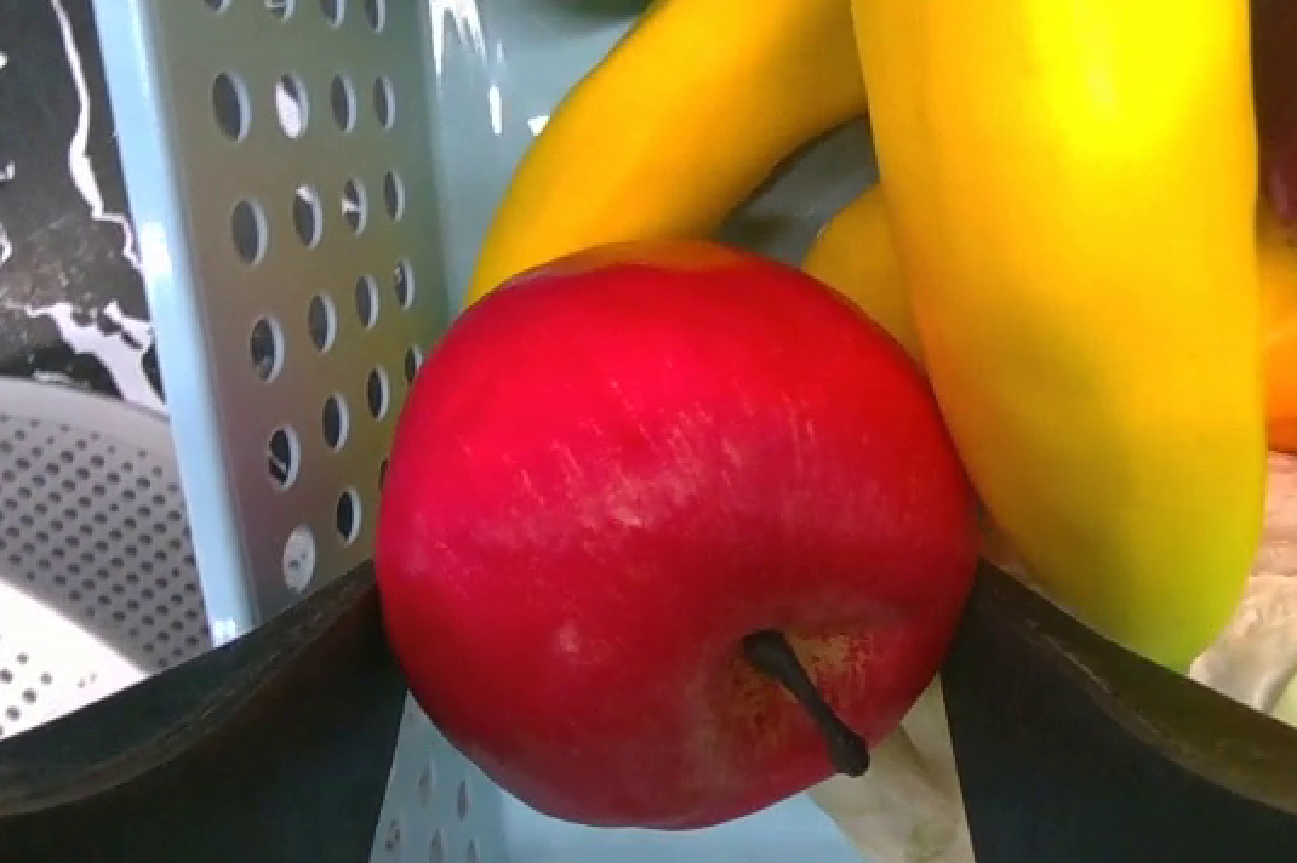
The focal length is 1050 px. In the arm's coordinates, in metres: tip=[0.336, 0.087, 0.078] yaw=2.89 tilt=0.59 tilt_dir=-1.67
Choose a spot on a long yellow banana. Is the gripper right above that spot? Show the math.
Long yellow banana: at (726, 81)
Spot straight below the gripper: (674, 576)
Error right in the picture ≈ 0.005 m
Error up in the picture ≈ 0.067 m
Picture right, in the arm's axes = (cos(yaw), sin(yaw)) = (cos(2.89), sin(2.89)) = (-0.969, 0.249)
Picture up, in the arm's axes = (-sin(yaw), cos(yaw)) = (-0.249, -0.969)
Move = error right * picture right + error up * picture up = 0.005 * (-0.969, 0.249) + 0.067 * (-0.249, -0.969) = (-0.022, -0.064) m
New position = tip + move = (0.336, 0.087) + (-0.022, -0.064) = (0.314, 0.023) m
Length of the move = sqrt((-0.022)^2 + (-0.064)^2) = 0.068 m
Lined up (within 0.02 m)? 0.068 >= 0.02, so no
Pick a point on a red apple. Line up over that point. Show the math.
Red apple: at (675, 558)
Spot straight below the gripper: (674, 576)
Error right in the picture ≈ 0.004 m
Error up in the picture ≈ 0.019 m
Picture right, in the arm's axes = (cos(yaw), sin(yaw)) = (cos(2.89), sin(2.89)) = (-0.969, 0.249)
Picture up, in the arm's axes = (-sin(yaw), cos(yaw)) = (-0.249, -0.969)
Move = error right * picture right + error up * picture up = 0.004 * (-0.969, 0.249) + 0.019 * (-0.249, -0.969) = (-0.009, -0.017) m
New position = tip + move = (0.336, 0.087) + (-0.009, -0.017) = (0.327, 0.070) m
Length of the move = sqrt((-0.009)^2 + (-0.017)^2) = 0.019 m
Lined up to begin with (within 0.02 m)? 0.019 < 0.02, so yes
